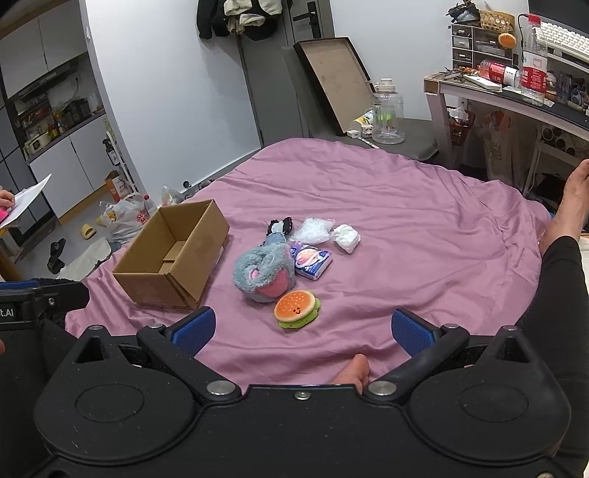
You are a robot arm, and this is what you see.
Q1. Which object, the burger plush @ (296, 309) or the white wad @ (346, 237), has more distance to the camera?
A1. the white wad

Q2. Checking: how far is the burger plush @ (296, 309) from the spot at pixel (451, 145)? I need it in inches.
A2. around 30.9 in

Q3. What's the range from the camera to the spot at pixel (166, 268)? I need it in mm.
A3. around 532 mm

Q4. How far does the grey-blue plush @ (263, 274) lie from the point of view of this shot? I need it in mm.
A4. around 377 mm

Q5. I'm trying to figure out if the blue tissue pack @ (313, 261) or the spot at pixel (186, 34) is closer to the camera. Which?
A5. the blue tissue pack @ (313, 261)

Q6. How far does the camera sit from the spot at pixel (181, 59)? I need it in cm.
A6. around 124.3 cm

